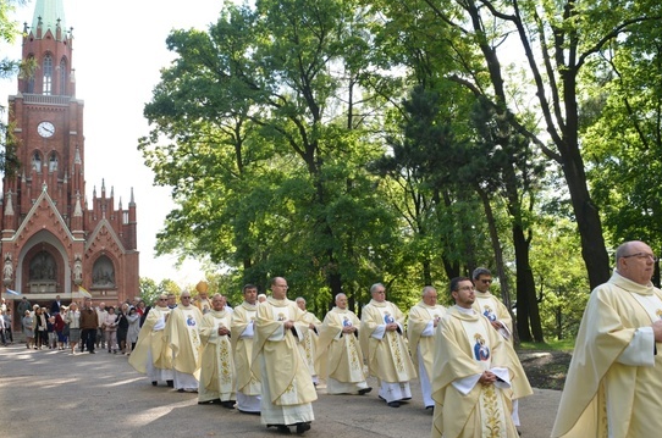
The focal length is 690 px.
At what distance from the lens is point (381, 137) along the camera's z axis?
28.6 meters

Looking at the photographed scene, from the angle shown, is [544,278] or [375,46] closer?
[375,46]

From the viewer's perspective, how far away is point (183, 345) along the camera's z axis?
12984mm

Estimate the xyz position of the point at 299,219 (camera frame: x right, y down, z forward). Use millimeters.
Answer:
(-1155, -1, 25368)

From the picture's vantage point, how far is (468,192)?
18.1m

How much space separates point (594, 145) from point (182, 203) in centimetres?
1801

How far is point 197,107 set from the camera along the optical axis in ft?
85.3

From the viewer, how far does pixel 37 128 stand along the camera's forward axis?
51993 mm

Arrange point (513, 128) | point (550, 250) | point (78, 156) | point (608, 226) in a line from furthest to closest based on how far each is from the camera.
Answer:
point (78, 156)
point (550, 250)
point (608, 226)
point (513, 128)

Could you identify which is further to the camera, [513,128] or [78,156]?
[78,156]

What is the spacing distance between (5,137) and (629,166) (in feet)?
58.2

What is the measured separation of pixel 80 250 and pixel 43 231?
10.4 feet

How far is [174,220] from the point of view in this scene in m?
32.0

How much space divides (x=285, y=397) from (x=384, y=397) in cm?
357

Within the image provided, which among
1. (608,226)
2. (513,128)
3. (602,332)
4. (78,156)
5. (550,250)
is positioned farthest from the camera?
(78,156)

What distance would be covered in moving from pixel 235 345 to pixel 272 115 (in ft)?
57.7

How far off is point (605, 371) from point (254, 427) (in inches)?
205

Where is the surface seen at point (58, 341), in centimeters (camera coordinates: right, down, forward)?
(-1060, 474, 2644)

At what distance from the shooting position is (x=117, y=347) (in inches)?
1001

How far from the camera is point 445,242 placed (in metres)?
23.2

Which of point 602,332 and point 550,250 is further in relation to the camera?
point 550,250

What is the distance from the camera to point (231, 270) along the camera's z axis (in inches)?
1345

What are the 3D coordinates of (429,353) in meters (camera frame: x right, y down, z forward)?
(1.45, 1.98, 10.20)
